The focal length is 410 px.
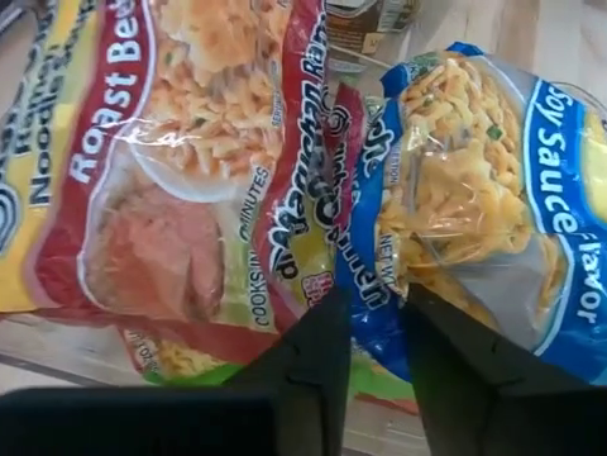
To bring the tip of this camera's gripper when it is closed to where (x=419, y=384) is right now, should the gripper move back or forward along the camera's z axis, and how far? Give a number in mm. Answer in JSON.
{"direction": "back", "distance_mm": 22}

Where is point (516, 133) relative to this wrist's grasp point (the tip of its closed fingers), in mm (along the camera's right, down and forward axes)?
(40, -47, 5)

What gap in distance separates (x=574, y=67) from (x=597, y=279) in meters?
0.341

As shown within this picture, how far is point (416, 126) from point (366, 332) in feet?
0.196

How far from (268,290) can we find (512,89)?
9.7cm

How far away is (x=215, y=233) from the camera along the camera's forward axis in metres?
0.106

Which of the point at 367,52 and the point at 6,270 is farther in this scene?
the point at 367,52

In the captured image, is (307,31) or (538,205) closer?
(538,205)

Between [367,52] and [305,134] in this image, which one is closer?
[305,134]

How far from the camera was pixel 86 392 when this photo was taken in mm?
37

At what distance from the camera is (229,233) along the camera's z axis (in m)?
0.106

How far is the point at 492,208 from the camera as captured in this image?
0.099 meters

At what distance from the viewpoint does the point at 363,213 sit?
11.3 cm

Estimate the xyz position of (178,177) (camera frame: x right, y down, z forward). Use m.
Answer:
(-0.032, -0.013, 0.110)

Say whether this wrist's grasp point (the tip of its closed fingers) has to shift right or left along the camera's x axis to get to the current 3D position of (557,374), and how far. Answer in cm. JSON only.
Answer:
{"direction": "right", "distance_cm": 1.7}

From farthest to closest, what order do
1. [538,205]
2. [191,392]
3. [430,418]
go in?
1. [538,205]
2. [430,418]
3. [191,392]

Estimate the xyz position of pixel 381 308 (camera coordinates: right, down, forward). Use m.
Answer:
(0.021, 0.021, 0.106)

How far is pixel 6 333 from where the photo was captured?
207 mm

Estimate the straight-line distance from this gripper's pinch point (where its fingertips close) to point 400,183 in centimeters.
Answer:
3.3

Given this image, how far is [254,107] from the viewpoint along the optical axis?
11.7 cm

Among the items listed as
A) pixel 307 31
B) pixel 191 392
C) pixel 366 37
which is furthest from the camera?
pixel 366 37

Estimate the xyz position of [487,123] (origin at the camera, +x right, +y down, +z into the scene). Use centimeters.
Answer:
(5.3, -3.0, 11.3)

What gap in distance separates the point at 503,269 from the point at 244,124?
0.256ft

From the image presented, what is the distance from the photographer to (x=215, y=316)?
0.353ft

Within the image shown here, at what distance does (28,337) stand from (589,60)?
0.470 meters

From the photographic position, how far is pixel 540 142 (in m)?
0.113

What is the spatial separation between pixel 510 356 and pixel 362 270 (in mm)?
52
